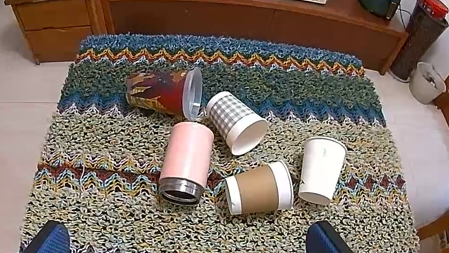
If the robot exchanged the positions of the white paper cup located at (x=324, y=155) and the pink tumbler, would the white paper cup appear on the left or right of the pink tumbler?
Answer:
left
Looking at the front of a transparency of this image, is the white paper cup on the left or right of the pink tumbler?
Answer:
right
